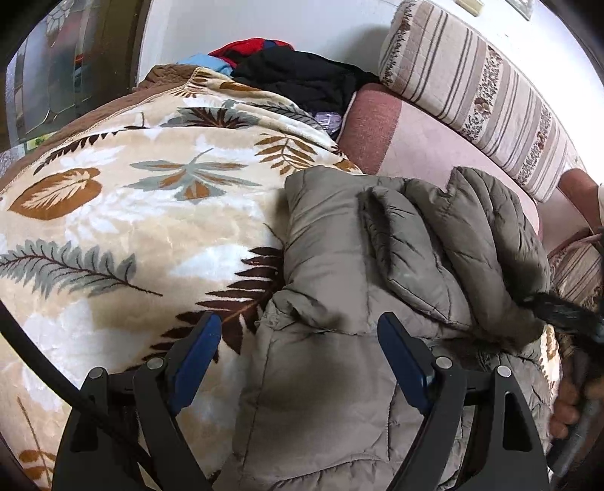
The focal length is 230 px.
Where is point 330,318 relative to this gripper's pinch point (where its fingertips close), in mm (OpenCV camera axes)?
(20, 9, 17)

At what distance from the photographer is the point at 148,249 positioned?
0.174 m

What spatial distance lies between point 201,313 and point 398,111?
1.767 feet

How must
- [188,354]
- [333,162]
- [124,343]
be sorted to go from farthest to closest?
[333,162], [124,343], [188,354]

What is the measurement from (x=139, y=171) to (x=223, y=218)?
6.02 inches

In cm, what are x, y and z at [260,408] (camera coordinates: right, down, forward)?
(-2.2, 8.5, 10.6)

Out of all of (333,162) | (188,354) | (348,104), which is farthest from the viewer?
(348,104)

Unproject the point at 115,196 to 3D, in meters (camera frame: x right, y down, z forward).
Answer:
(-0.207, -0.062, 0.194)

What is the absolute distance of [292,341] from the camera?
0.139m

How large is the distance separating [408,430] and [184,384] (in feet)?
0.514

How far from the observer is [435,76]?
35.1 cm

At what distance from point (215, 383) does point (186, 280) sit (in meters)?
0.084

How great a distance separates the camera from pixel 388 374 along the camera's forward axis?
150mm

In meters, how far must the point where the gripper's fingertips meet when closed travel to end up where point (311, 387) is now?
0.048

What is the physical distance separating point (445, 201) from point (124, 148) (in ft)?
1.391

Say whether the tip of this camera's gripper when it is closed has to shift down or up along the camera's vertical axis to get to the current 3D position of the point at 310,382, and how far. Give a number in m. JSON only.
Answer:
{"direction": "down", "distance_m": 0.044}

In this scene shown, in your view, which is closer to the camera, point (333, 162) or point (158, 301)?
point (158, 301)

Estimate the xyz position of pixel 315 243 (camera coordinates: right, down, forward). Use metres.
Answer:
(0.011, -0.007, 0.178)

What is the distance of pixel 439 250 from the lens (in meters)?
0.190

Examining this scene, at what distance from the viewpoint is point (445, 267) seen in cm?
18.1

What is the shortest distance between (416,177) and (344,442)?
0.519m

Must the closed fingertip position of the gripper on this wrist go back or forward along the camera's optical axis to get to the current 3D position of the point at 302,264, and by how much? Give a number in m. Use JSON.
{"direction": "forward", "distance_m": 0.036}

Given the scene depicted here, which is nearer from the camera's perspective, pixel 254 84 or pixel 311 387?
pixel 311 387

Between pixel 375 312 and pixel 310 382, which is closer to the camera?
pixel 310 382

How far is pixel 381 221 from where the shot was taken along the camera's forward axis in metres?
0.189

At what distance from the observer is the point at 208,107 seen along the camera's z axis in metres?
0.374

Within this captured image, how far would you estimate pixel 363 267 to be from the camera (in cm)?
17.1
